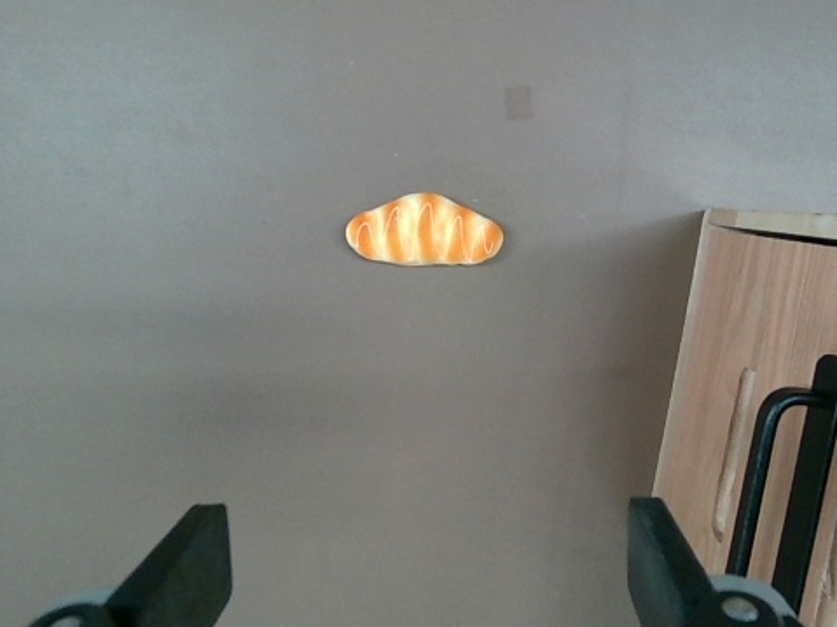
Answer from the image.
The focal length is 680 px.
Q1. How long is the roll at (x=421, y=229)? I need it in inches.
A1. 5.3 inches.

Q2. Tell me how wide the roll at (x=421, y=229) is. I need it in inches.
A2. 2.5 inches.

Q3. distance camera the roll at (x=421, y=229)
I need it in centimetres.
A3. 57.6 centimetres.

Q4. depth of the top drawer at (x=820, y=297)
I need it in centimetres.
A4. 37.9 centimetres.

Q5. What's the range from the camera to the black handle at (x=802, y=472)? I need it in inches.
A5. 14.2 inches.

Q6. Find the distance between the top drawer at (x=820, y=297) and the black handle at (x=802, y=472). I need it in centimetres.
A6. 9.6 centimetres.

